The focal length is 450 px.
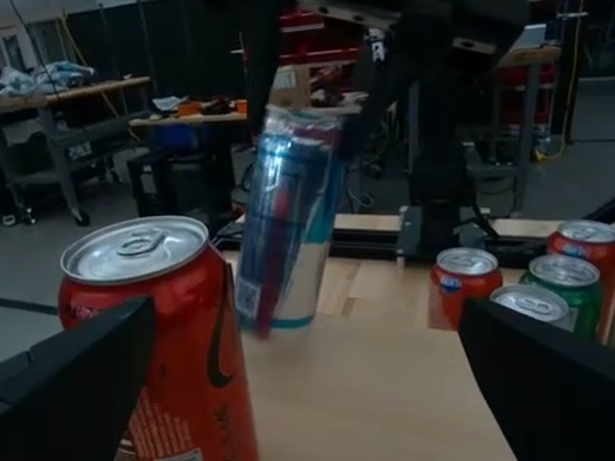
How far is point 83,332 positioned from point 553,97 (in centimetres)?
417.0

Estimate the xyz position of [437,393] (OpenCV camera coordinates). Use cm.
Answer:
(7.3, 9.4, 26.0)

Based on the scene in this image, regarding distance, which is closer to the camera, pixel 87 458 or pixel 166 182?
pixel 87 458

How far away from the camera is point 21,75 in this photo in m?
3.06

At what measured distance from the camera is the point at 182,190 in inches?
117.64

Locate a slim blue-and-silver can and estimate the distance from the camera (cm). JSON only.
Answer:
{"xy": [290, 215], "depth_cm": 24.6}

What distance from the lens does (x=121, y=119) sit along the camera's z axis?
11.960 ft

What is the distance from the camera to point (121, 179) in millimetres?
4032

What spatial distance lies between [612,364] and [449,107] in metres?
0.57

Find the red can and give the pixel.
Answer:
(165, 349)

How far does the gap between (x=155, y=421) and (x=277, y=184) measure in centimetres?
13.2

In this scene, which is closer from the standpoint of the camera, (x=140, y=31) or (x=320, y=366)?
(x=320, y=366)

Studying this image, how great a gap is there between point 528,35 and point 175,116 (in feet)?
6.83

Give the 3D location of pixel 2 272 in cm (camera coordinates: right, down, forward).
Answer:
(-190.1, 25.8, 262.5)

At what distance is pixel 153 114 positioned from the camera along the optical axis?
3131mm

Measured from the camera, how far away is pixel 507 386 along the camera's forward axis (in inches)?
3.64

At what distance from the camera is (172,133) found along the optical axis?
10.183 ft

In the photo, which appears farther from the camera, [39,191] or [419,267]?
[39,191]

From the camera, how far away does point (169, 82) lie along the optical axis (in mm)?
4053
